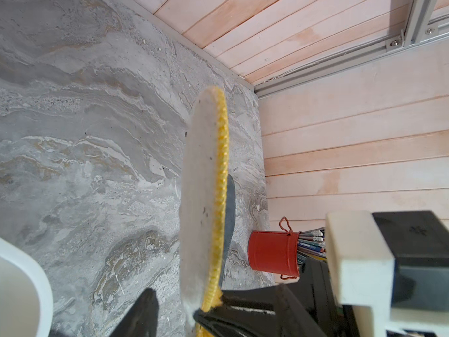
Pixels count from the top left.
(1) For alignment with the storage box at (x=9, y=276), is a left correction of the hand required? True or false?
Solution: True.
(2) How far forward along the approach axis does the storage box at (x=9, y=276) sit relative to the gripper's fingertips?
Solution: 4.2 cm.
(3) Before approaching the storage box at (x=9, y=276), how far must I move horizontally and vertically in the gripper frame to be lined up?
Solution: 14.2 cm left, then 4.1 cm down.
